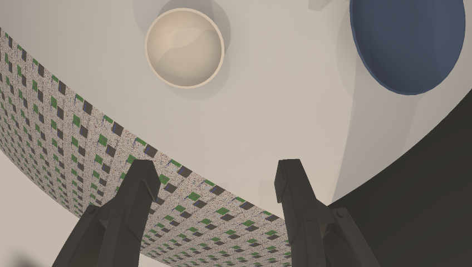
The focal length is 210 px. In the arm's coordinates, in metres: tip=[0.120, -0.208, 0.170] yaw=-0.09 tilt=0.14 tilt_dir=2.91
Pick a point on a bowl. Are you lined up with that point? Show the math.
Bowl: pixel (184, 48)
Where the gripper would land: (242, 71)
Offset right in the image: about -0.072 m
Offset up in the image: about 0.031 m
Image right, in the arm's axes = (cos(yaw), sin(yaw)) = (cos(-0.09), sin(-0.09)) = (0.996, -0.090)
Image up, in the arm's axes = (-sin(yaw), cos(yaw)) = (0.090, 0.996)
Move = offset right * image right + offset up * image up = -0.072 * (0.996, -0.090) + 0.031 * (0.090, 0.996) = (-0.069, 0.037) m
Target = tip + move = (0.120, -0.208) + (-0.069, 0.037) = (0.051, -0.171) m
Length of the move = sqrt((-0.069)^2 + 0.037^2) = 0.078 m
Lined up (within 0.02 m)? 0.078 >= 0.02, so no
